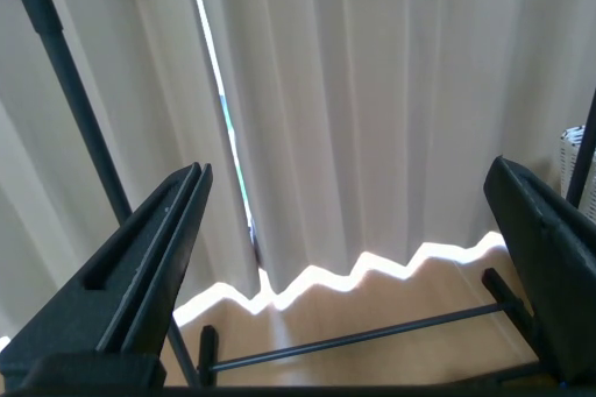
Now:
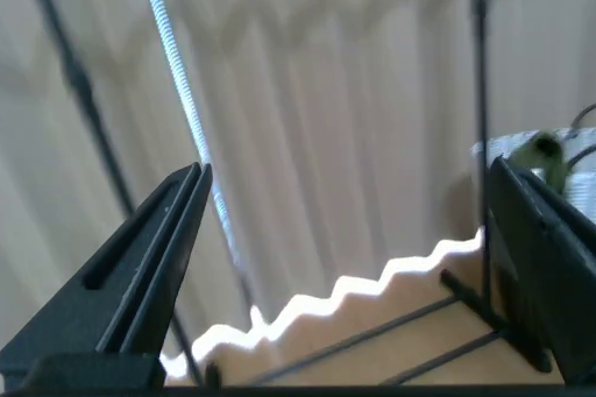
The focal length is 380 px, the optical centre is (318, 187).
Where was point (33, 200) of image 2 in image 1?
[18, 122]
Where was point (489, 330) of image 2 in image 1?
[531, 353]
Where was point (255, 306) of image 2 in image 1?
[264, 271]
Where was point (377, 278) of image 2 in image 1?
[407, 262]
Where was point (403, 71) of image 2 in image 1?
[492, 15]
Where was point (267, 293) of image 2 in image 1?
[280, 263]
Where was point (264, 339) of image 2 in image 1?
[271, 305]
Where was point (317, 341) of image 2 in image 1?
[326, 323]
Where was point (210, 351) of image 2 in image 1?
[211, 306]
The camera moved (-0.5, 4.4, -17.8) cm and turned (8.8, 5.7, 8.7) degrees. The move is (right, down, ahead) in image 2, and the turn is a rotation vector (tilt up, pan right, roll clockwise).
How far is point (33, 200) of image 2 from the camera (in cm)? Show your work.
Match in image 1: (18, 122)
Lens distortion: small
With the camera's turn undone = (18, 122) rotated by (-8.8, -5.7, -8.7) degrees = (-49, 230)
Shift in x = -49 - 33 = -82 px
Pixels from centre = -49 - 318 = -367 px
Depth = (focal length · move right - pixels from centre · move ahead) / shift = (380 · (-0.5) - (-367) · (-17.8)) / (-82) = (-190 - 6532.6) / (-82) = -6722.6 / (-82) = 82.0 cm
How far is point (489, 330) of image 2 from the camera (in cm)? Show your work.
Match in image 1: (531, 353)
Lens distortion: small
With the camera's turn undone = (531, 353) rotated by (-8.8, -5.7, -8.7) degrees = (524, 383)
Shift in y = 383 - 330 = 53 px
Pixels from centre = 383 - 187 = 196 px
Depth = (focal length · move down - pixels from centre · move ahead) / shift = (380 · 4.4 - 196 · (-17.8)) / 53 = (1672 - (-3488.8)) / 53 = 5160.8 / 53 = 97.4 cm
